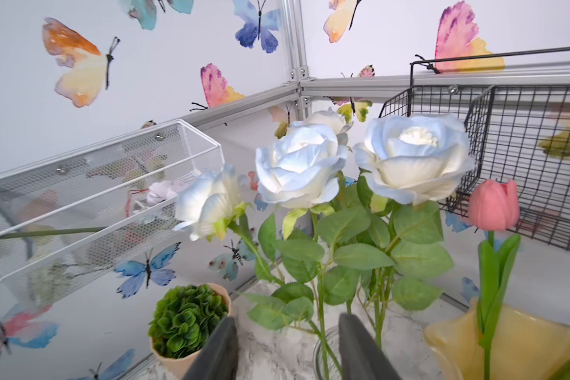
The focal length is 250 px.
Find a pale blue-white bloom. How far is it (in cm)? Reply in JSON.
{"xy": [416, 160], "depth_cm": 16.8}
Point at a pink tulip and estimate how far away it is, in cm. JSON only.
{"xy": [493, 213], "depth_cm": 21.8}
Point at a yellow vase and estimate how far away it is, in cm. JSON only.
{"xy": [533, 344], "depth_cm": 23.7}
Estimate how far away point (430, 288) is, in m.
0.212
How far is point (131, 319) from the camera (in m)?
0.532
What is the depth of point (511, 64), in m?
0.329
